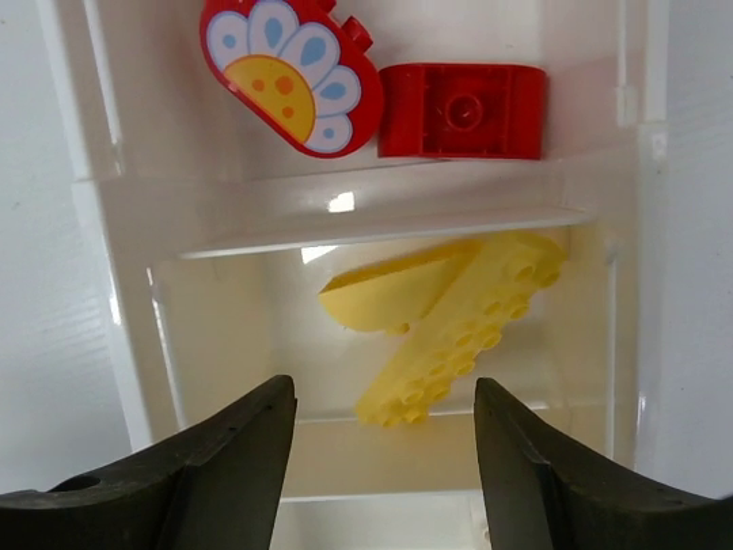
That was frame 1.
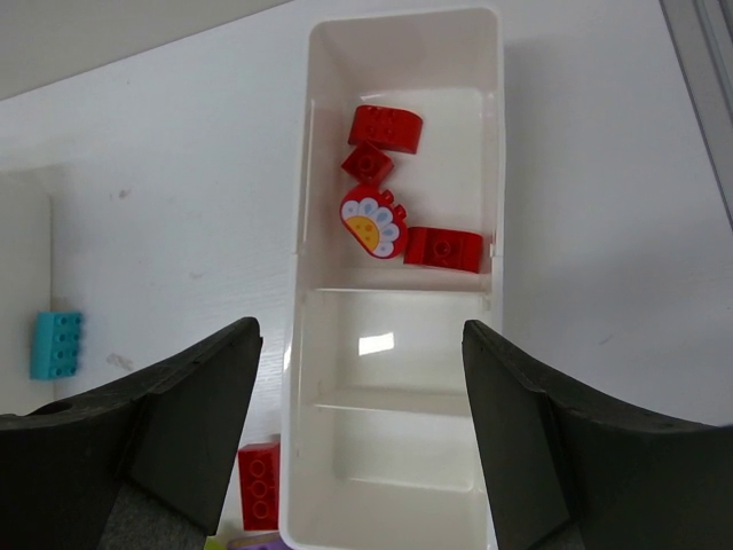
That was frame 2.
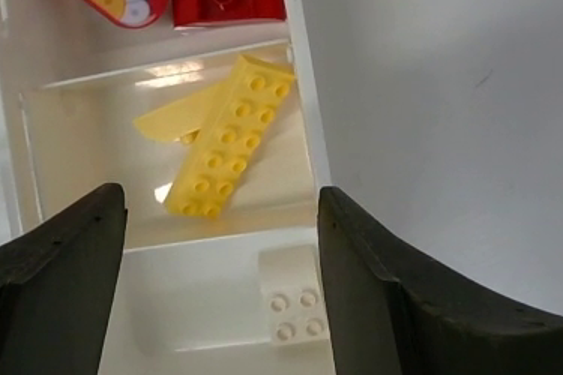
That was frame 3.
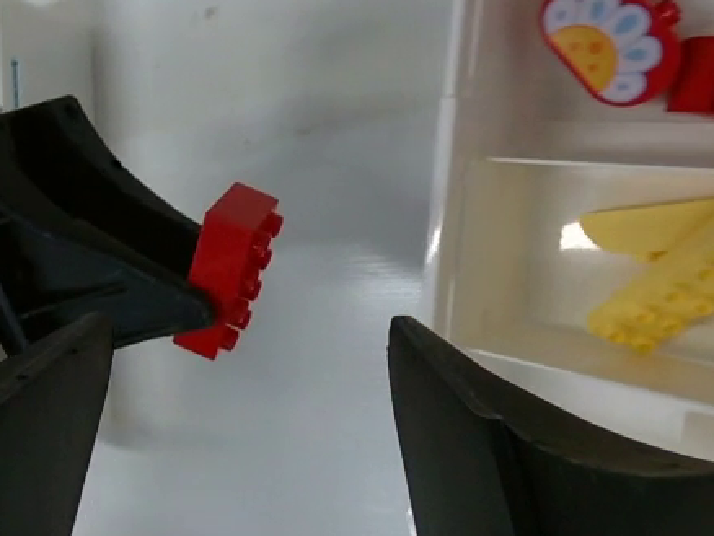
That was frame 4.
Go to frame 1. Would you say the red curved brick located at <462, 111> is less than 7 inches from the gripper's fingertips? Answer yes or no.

yes

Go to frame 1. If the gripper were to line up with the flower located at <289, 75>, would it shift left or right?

Easy: left.

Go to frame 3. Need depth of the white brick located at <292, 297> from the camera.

Looks like 12.5 inches.

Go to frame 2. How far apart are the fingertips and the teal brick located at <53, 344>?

approx 16.1 inches

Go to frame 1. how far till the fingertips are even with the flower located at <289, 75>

Close to 3.4 inches.

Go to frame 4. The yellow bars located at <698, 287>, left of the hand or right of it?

Should be right.

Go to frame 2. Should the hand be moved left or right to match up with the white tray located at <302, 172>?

That's left.

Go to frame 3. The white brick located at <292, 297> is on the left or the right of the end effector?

The white brick located at <292, 297>? right.

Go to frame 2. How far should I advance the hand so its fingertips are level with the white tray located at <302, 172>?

7.1 inches forward.

